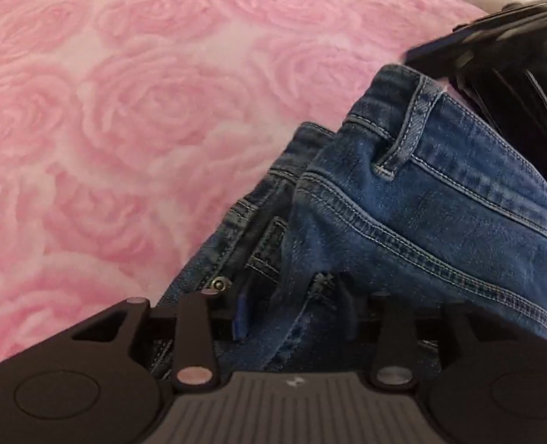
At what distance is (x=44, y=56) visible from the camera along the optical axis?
0.637 ft

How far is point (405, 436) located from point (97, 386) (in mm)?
57

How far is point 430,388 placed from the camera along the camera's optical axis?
5.5 centimetres

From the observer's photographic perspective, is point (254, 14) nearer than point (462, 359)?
No

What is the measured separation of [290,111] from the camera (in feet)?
0.674

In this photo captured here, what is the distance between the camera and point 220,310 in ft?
0.320

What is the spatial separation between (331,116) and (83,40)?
0.202 m

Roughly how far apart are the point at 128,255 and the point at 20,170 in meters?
0.092

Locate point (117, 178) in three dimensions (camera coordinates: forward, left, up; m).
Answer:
(0.166, 0.084, 0.022)

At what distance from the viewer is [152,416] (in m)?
0.050

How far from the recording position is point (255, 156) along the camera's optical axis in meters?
0.186

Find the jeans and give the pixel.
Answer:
[430, 201]

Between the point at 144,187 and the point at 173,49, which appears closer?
the point at 144,187

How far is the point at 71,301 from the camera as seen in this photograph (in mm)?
136

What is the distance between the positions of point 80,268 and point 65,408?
111 millimetres

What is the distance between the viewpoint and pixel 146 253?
153mm

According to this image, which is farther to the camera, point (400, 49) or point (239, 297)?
point (400, 49)

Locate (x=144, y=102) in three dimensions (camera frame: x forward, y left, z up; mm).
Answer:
(190, 81, 73)
